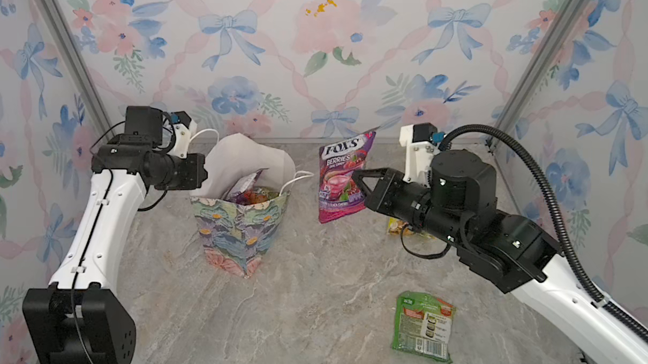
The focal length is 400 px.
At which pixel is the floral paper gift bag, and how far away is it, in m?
(239, 235), 0.825 m
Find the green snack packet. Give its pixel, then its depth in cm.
(424, 323), 87.4 cm
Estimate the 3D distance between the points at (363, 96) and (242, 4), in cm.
42.2
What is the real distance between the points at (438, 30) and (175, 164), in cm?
73.4
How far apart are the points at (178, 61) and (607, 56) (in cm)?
98.4
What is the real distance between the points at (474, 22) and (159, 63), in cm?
80.4
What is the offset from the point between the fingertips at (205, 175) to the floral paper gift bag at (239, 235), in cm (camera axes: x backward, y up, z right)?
1.2, -12.4, 7.1
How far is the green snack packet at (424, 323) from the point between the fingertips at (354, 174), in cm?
42.8
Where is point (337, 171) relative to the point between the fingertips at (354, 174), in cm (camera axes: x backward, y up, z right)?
-3.7, 0.6, -2.4
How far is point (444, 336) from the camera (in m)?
0.849
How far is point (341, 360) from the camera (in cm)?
83.3
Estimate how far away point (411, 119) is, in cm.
121.8
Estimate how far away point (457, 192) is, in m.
0.475
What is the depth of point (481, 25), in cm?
98.3
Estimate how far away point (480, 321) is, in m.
0.884
